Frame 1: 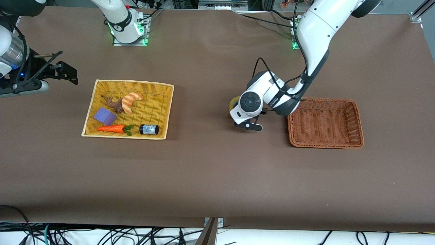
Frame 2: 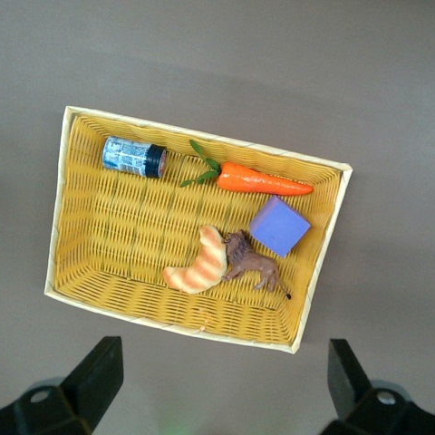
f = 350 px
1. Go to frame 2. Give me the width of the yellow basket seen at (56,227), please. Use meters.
0.386 meters.
